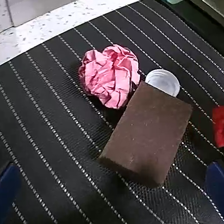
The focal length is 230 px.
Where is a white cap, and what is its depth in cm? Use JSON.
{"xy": [164, 81], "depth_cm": 20.4}
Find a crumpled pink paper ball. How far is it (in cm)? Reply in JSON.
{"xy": [110, 76], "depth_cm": 18.7}
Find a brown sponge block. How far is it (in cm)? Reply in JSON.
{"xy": [149, 132], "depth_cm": 16.4}
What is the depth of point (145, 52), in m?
0.24
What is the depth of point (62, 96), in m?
0.20
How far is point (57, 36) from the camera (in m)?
0.24
